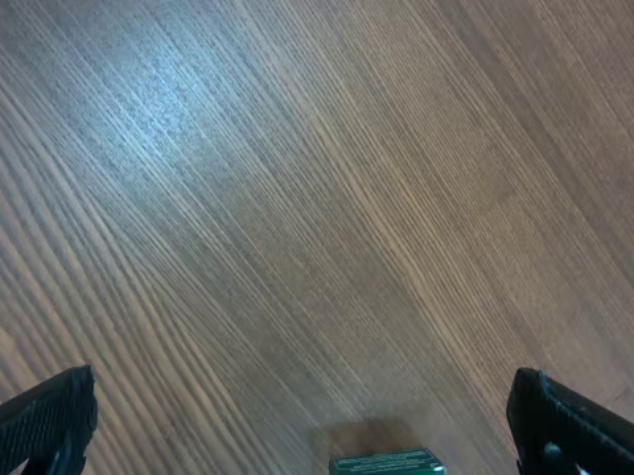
Tell me the distance from the viewpoint to point (329, 450). Measure in millimeters. Just the number. -> 255
Distance of point (412, 63) from the lens, in millimeters? Just the number. -> 277
Checking: how far is point (329, 450) from point (539, 173), in millimeters? Just the number. -> 229
